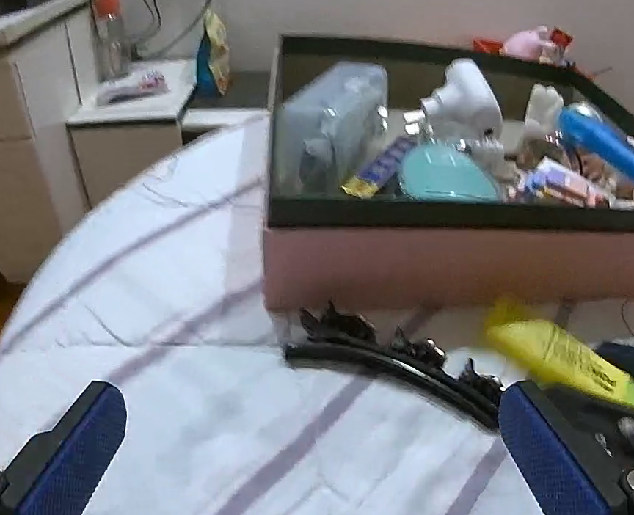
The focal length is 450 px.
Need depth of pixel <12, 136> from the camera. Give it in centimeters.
80.8
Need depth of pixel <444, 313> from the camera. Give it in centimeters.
20.3
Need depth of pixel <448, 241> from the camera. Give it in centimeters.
18.1
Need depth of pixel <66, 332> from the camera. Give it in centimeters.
17.8
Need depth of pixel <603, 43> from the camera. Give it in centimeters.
117.9
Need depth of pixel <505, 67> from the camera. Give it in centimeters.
35.3
